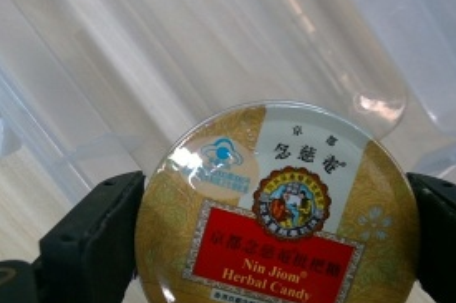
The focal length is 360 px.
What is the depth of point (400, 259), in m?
0.09
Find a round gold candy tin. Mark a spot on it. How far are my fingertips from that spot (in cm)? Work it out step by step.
Where the fingertips would meet: at (270, 192), depth ≈ 11.2 cm
Round gold candy tin: at (277, 234), depth ≈ 8.3 cm
Ahead = object depth - fingertip depth = 8.3 - 11.2 = -2.9 cm
Right of the fingertips ≈ 0.0 cm
Down from the fingertips ≈ 0.8 cm
Total distance = √(ahead² + right² + down²) = √((-2.9)² + 0.0² + 0.8²) = 3.0 cm
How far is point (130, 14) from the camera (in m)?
0.23
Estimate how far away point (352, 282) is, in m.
0.09
